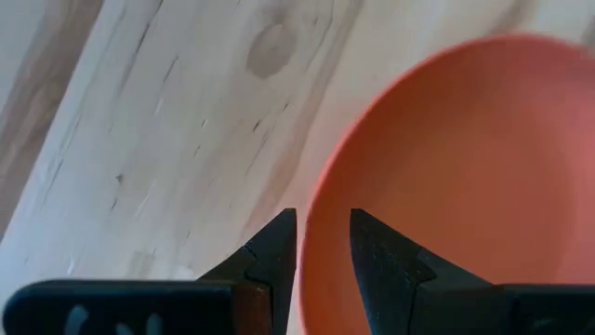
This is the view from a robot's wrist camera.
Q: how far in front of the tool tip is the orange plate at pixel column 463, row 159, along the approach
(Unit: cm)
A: 5.5 cm
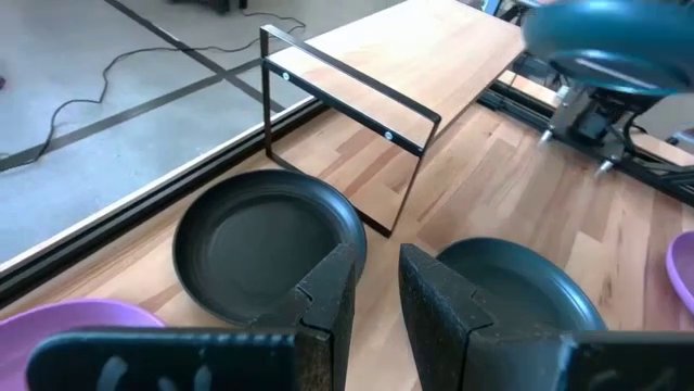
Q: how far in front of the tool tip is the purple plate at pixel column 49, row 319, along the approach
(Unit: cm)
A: 13.3 cm
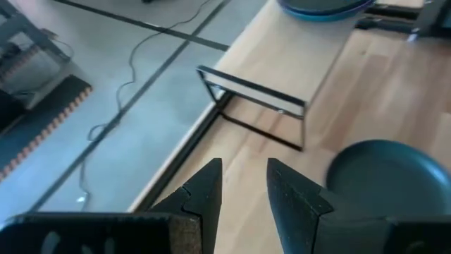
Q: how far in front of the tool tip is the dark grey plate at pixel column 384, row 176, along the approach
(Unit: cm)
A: 25.5 cm
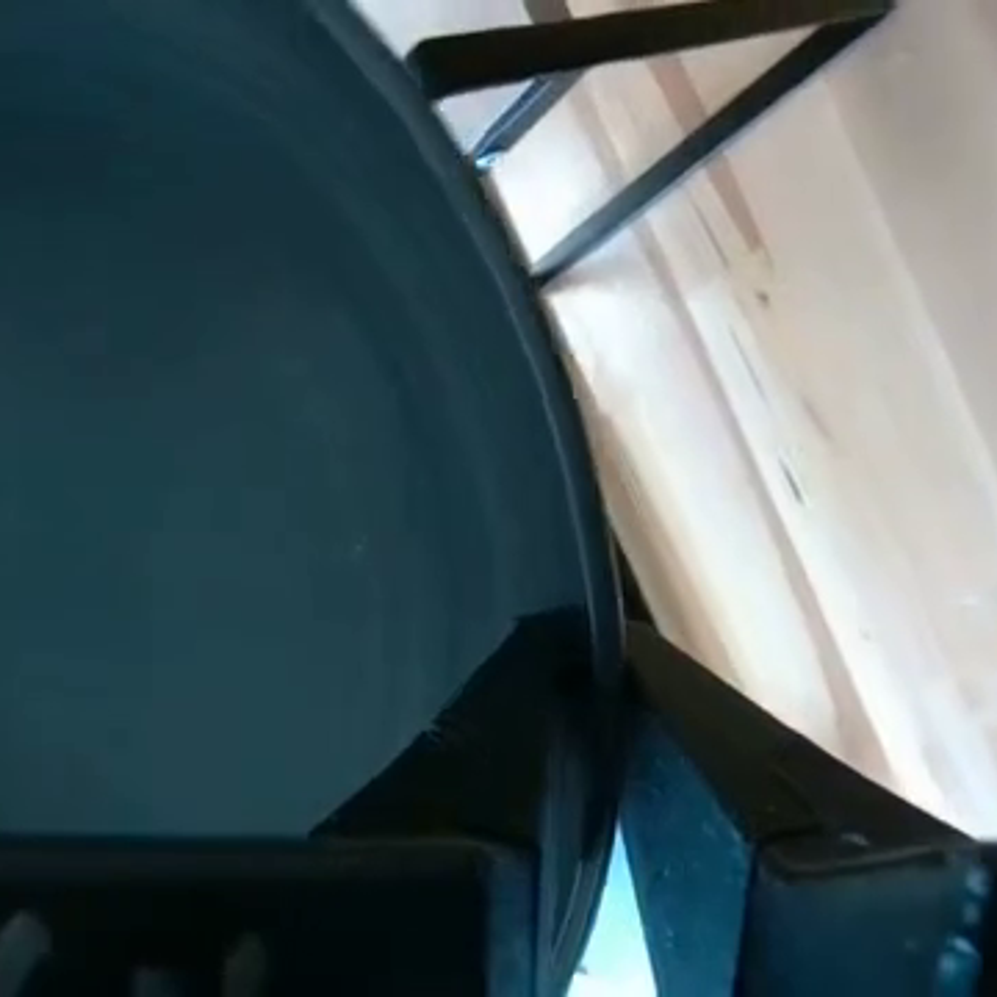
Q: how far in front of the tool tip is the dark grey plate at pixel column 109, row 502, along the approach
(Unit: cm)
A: 3.7 cm
